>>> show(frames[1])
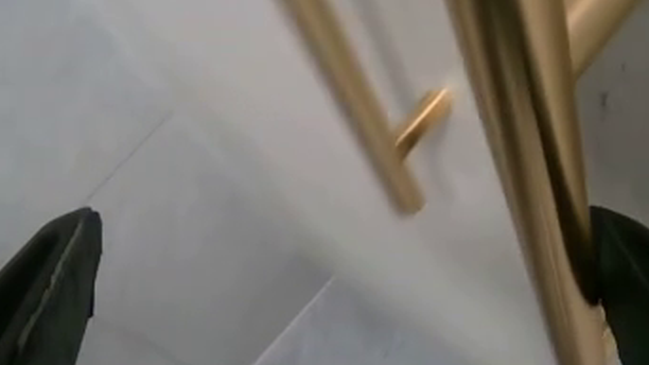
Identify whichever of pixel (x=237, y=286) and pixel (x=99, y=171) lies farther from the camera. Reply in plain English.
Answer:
Between pixel (x=237, y=286) and pixel (x=99, y=171), the object deeper in the scene is pixel (x=237, y=286).
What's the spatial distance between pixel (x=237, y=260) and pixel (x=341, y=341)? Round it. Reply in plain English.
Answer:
Measured point to point, pixel (x=237, y=260) and pixel (x=341, y=341) are 20 centimeters apart.
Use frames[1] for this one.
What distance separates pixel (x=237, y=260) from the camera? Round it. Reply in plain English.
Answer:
Along the camera's viewing axis, pixel (x=237, y=260) is 90 centimeters out.
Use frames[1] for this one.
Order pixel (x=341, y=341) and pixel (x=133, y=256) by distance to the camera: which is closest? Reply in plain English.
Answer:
Of pixel (x=341, y=341) and pixel (x=133, y=256), the camera is closer to pixel (x=133, y=256).
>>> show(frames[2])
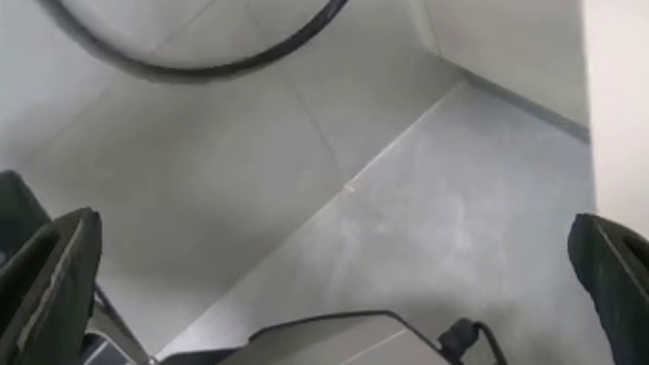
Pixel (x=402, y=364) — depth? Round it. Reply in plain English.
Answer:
Pixel (x=402, y=364) appears at a camera distance of 60 centimeters.
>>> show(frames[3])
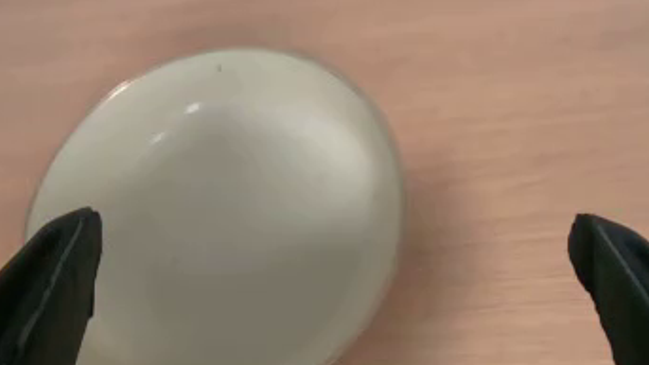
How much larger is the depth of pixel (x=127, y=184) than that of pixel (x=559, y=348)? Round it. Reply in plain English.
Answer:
Along the optical axis, pixel (x=127, y=184) is offset behind pixel (x=559, y=348) by 5 centimeters.
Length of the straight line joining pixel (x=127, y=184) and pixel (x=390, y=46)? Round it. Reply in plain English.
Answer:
The direct distance between pixel (x=127, y=184) and pixel (x=390, y=46) works out to 13 centimeters.
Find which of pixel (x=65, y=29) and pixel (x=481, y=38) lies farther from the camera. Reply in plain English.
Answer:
Checking pixel (x=65, y=29) against pixel (x=481, y=38), the farther from the camera turns out to be pixel (x=65, y=29).
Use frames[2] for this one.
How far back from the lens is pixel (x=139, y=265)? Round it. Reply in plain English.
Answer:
The distance between the camera and pixel (x=139, y=265) comes out to 100 centimeters.
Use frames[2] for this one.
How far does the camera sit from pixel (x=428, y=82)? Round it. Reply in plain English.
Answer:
Relative to the camera, pixel (x=428, y=82) sits at a depth of 103 centimeters.
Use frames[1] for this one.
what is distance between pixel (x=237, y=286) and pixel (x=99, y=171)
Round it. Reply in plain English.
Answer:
As the crow flies, pixel (x=237, y=286) to pixel (x=99, y=171) is 30 centimeters.
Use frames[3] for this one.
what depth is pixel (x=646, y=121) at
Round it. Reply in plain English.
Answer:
The distance between the camera and pixel (x=646, y=121) comes out to 25 centimeters.
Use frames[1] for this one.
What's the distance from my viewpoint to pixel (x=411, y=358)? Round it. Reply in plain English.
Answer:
Seen from the camera, pixel (x=411, y=358) lies at a depth of 86 centimeters.
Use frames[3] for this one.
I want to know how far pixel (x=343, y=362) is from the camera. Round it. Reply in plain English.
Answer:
The z-distance from the camera to pixel (x=343, y=362) is 23 centimeters.
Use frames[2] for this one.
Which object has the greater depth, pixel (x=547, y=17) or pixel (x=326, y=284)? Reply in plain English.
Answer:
Depth comparison of pixel (x=547, y=17) and pixel (x=326, y=284): the farther is pixel (x=326, y=284).
